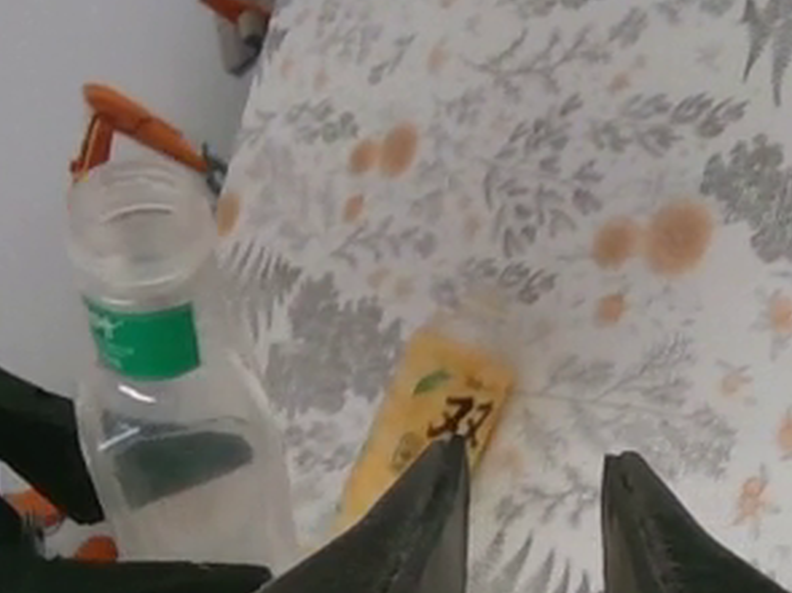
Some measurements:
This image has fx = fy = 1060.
Is the short bottle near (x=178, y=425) too broad to fit between fingers with a 2 centimeters opening?
a: Yes
b: No
a
Would moving the short bottle left or right bring it to the horizontal centre of the image?
a: left
b: right
b
